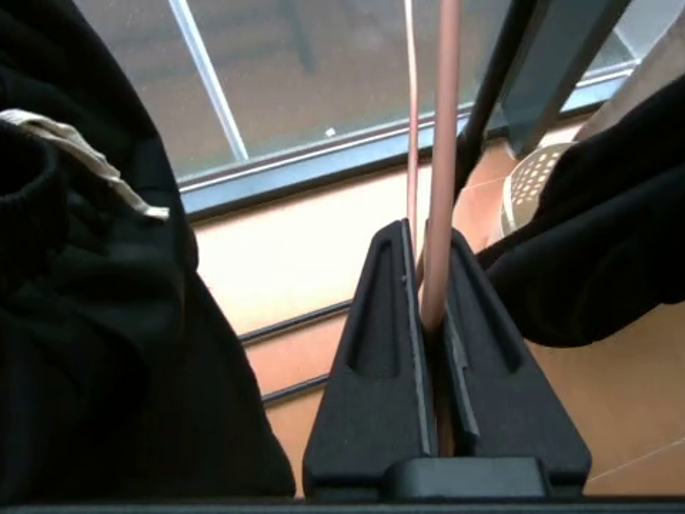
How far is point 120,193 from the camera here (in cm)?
35.6

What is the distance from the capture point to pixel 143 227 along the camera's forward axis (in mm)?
369

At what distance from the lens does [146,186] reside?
400mm

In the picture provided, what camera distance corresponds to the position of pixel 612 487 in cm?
105.8

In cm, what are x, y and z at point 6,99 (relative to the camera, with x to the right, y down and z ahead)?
(-19.5, -9.2, 28.6)

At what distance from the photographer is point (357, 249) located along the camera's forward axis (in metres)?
1.310

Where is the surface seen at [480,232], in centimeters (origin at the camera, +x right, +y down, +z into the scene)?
(39.6, -7.2, 130.7)

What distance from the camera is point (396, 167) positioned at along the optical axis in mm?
1406

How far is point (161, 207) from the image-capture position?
0.395 meters

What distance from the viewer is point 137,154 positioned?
403 millimetres

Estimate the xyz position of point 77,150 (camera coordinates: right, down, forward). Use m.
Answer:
(-0.171, -0.069, 0.314)

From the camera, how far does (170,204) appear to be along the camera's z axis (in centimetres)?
41.4
